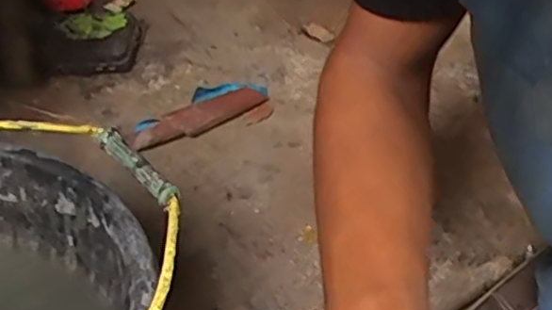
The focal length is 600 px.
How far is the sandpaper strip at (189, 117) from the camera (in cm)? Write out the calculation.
Endpoints: (132, 146), (260, 86)
True span ≈ 17.6 cm
Span in pixels = √((260 − 132)² + (146 − 86)²) = 141 px
Distance from the camera = focal length × true span ÷ span in pixels = 600 × 17.6 ÷ 141 = 74.9 cm
